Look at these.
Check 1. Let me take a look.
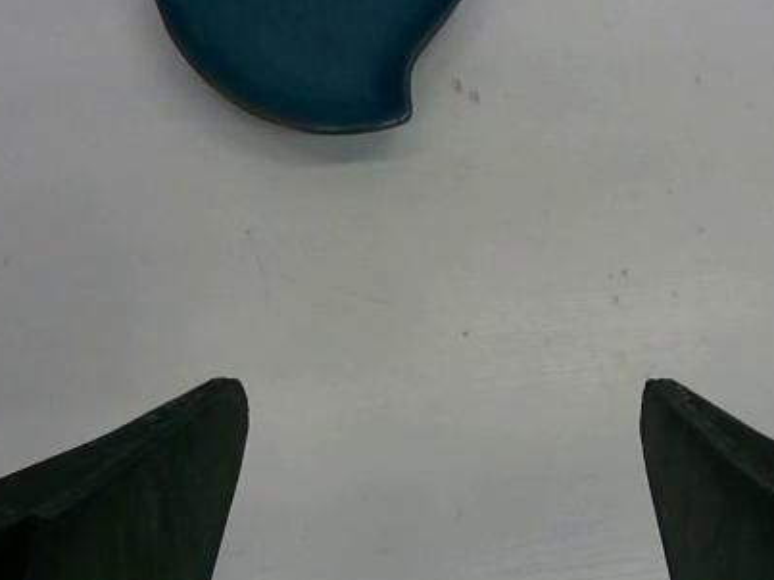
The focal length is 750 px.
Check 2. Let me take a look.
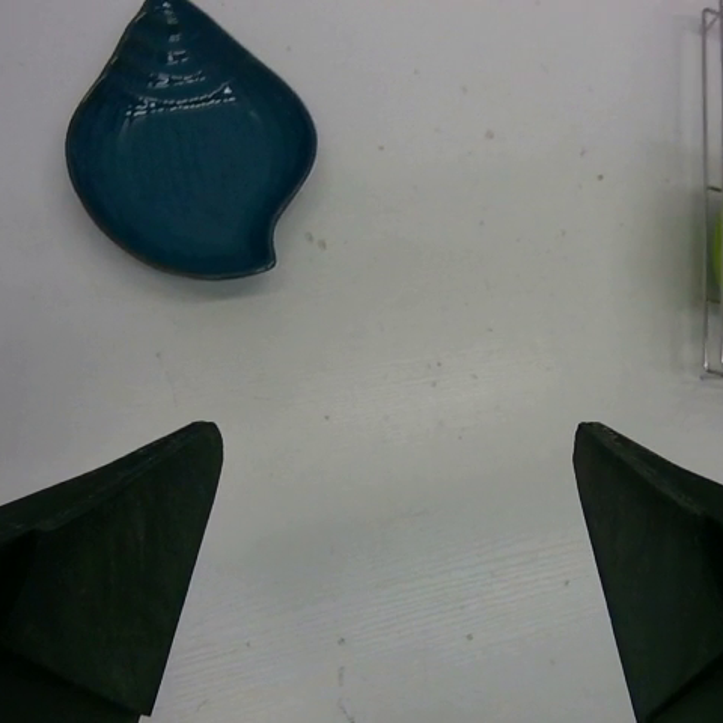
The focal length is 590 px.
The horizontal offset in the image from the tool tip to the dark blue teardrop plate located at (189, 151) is 151 millimeters to the left.
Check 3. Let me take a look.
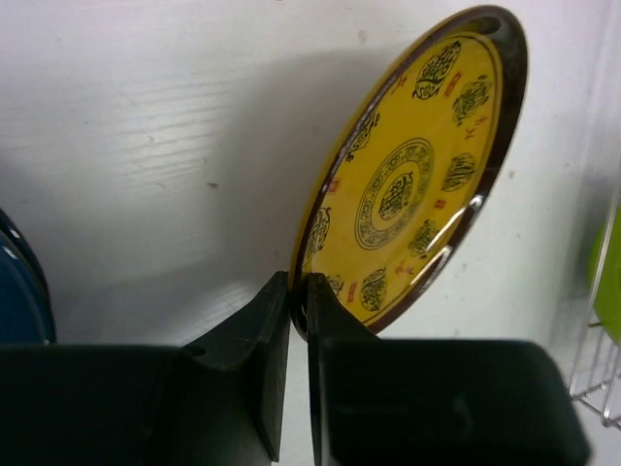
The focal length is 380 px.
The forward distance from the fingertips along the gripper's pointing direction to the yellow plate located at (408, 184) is 55 millimeters.
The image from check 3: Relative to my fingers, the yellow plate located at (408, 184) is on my right.
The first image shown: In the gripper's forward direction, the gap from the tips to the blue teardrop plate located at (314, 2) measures 274 millimeters.
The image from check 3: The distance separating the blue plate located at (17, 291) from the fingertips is 88 millimeters.
